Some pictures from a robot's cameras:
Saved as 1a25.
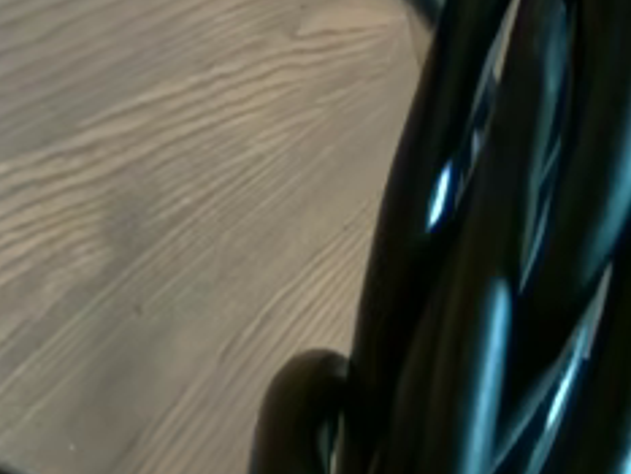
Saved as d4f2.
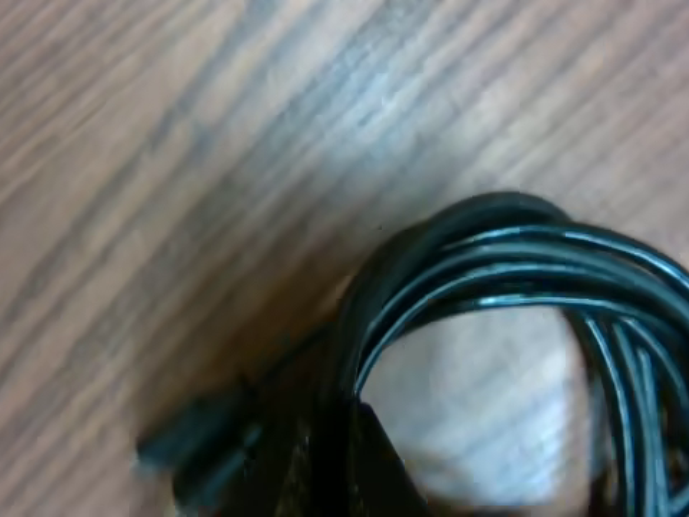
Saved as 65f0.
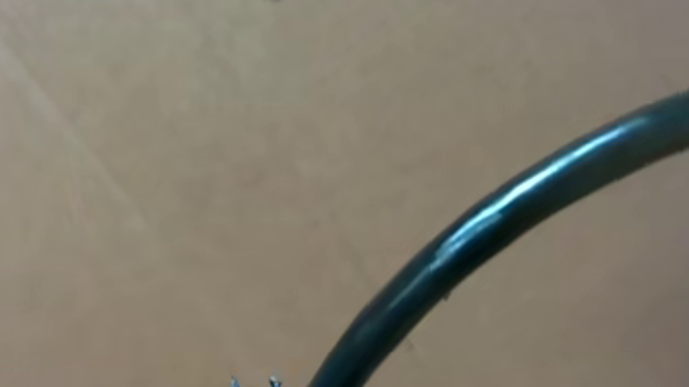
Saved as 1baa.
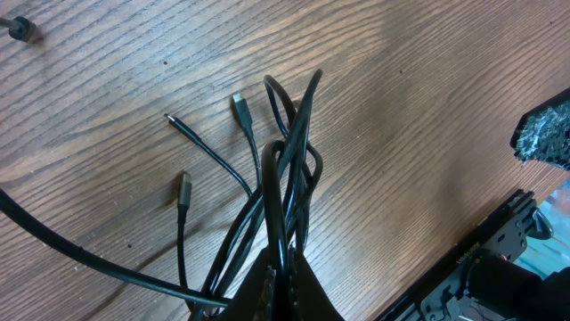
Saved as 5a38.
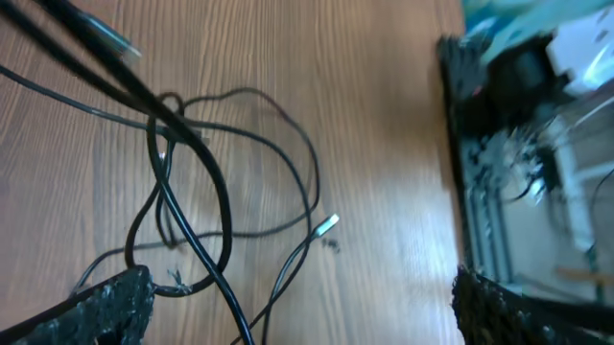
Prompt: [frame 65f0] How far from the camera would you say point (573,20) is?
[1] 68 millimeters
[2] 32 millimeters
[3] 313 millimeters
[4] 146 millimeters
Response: [3]

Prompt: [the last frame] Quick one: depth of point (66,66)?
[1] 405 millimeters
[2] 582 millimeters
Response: [1]

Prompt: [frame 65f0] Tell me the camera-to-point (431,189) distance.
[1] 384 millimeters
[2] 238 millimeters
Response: [1]

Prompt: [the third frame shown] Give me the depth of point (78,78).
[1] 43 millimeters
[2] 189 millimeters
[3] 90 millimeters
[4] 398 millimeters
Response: [4]

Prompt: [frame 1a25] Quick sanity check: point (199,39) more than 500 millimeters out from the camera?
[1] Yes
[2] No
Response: [1]

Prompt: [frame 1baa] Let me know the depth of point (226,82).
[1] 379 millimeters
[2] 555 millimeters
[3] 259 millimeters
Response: [3]

